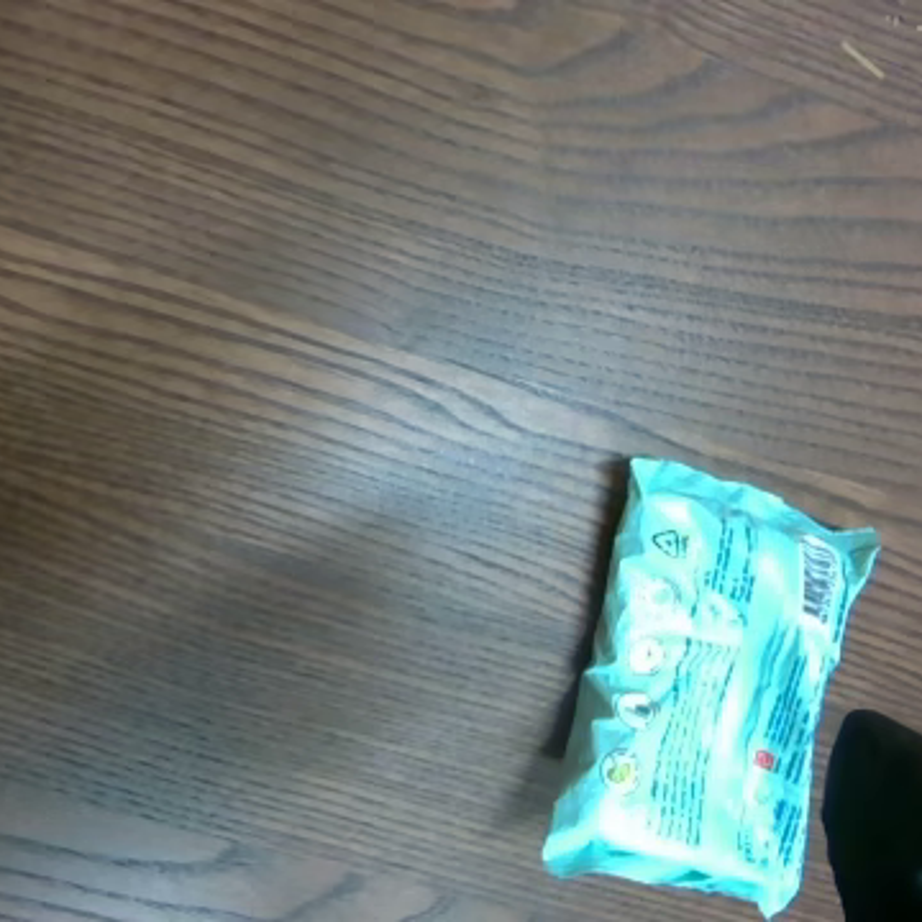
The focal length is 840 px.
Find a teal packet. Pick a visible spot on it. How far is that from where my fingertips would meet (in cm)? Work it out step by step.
Where the fingertips would meet: at (368, 759), depth ≈ 9.5 cm
Teal packet: at (741, 577), depth ≈ 25.0 cm
Ahead = object depth - fingertip depth = 25.0 - 9.5 = 15.5 cm
Right of the fingertips ≈ 11.1 cm
Down from the fingertips ≈ 0.0 cm
Distance = √(ahead² + right² + down²) = √(15.5² + 11.1² + 0.0²) = 19.1 cm
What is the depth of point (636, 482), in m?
0.261
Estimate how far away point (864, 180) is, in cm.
27.9
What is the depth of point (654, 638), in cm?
25.1
